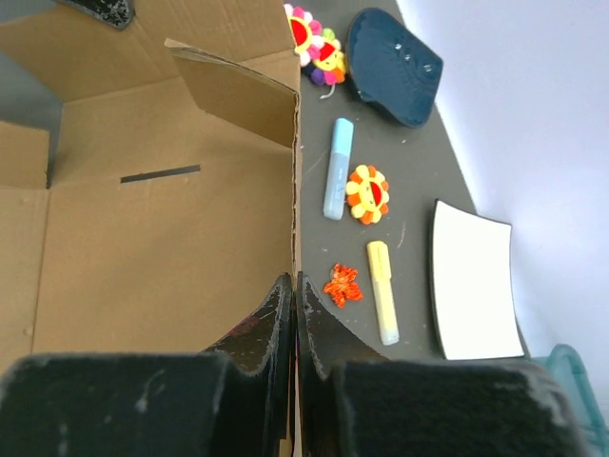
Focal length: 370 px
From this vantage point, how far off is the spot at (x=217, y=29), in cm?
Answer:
Its depth is about 20.0 centimetres.
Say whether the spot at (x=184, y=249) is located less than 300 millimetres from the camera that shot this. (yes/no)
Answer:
Yes
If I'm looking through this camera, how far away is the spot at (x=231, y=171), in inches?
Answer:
Close to 8.1 inches.
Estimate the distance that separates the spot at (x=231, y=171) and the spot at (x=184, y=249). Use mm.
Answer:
roughly 50 millimetres
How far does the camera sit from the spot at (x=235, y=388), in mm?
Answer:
Somewhere near 35 millimetres.
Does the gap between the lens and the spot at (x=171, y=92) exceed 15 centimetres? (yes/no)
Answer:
Yes
